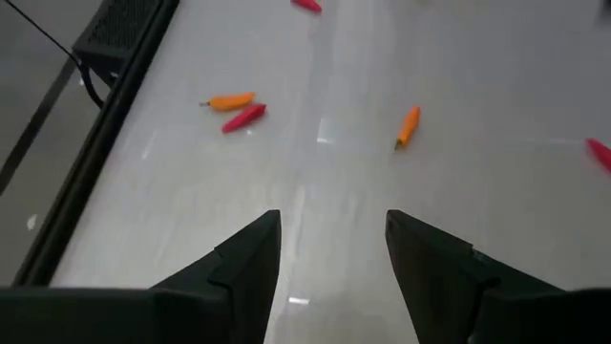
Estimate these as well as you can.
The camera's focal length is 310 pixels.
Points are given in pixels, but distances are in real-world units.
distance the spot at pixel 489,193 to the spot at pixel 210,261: 0.328 m
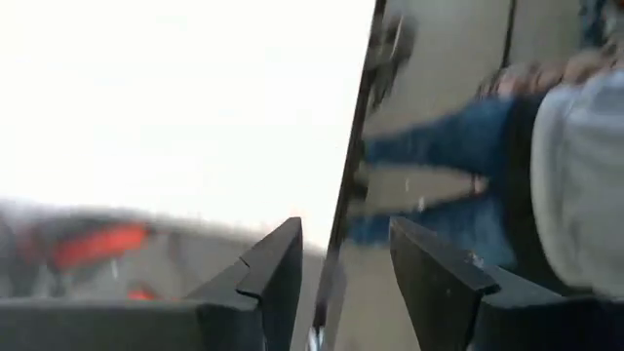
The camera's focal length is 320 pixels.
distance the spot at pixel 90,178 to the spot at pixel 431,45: 1.812 m
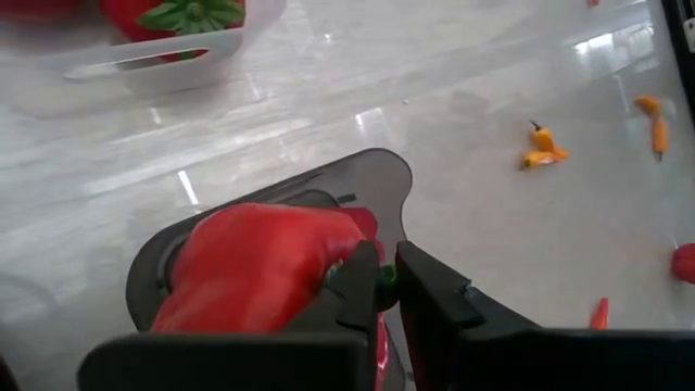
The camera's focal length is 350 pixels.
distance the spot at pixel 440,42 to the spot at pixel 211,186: 0.231 m
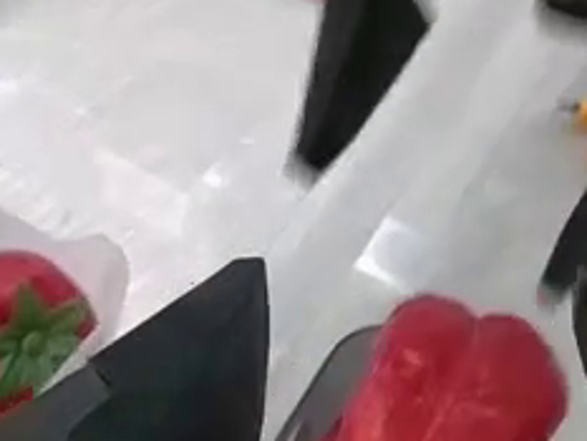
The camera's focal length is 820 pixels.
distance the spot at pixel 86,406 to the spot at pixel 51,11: 0.438 m
